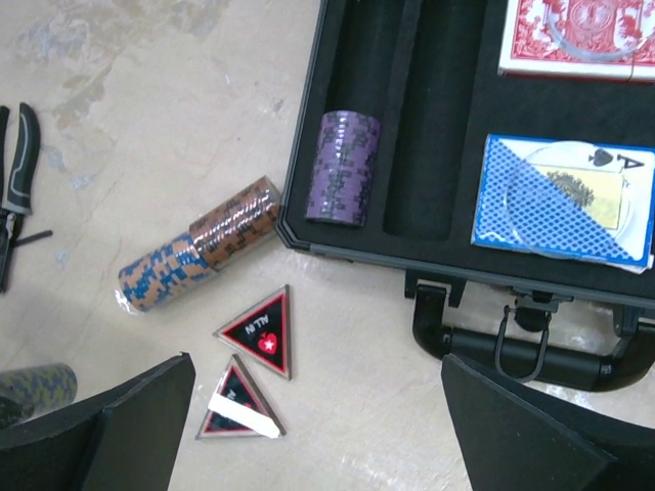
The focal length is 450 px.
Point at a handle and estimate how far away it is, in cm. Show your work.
Position in the image: (28, 122)
Edge pixels: (17, 213), (31, 108)
Size in pixels = √((31 - 17)² + (213 - 108)²) = 106 px
Real size ≈ 10.0 cm
Depth = focal length × real size / size in pixels = 450 × 10.0 / 106 = 42.5 cm
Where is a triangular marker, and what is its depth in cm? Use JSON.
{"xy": [254, 332], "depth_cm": 33.5}
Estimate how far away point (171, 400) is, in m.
0.121
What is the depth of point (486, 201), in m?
0.254
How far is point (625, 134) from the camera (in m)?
0.249
